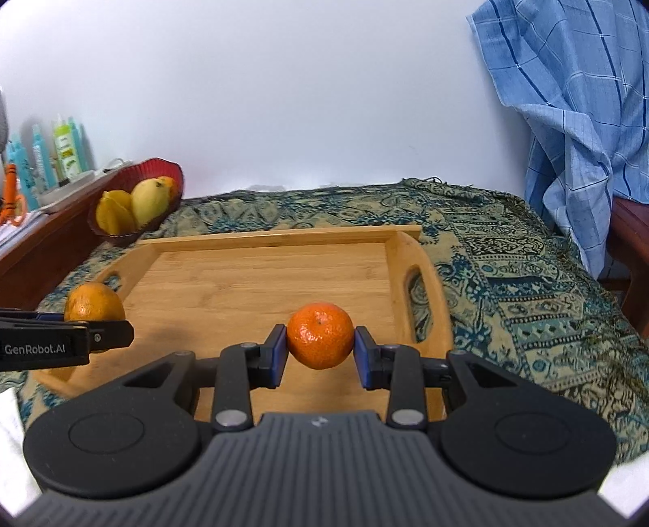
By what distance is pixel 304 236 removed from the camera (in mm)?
346

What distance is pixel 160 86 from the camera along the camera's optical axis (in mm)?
571

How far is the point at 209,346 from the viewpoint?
0.770 ft

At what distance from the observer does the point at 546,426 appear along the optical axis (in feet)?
0.14

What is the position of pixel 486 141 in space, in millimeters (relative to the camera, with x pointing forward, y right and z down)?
(568, 368, -264)

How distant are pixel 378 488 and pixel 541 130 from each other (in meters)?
0.70

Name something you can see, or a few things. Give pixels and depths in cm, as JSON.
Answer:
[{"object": "small bright tangerine", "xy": [321, 335], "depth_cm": 13.0}]

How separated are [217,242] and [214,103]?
16.56 inches

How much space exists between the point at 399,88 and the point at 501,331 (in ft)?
1.72

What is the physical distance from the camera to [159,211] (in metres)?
0.47

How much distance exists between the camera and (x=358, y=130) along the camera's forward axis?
1.968ft

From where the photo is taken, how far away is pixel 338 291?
277 millimetres

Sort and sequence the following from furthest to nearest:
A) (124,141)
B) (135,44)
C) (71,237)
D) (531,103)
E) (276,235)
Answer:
(124,141)
(135,44)
(71,237)
(531,103)
(276,235)

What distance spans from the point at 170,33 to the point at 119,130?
0.30m

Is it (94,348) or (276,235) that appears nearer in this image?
(94,348)

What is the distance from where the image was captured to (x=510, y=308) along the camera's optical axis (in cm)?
24.1

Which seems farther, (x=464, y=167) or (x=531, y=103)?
(x=464, y=167)

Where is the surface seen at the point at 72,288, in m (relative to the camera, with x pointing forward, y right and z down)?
(0.362, -0.400, 0.048)
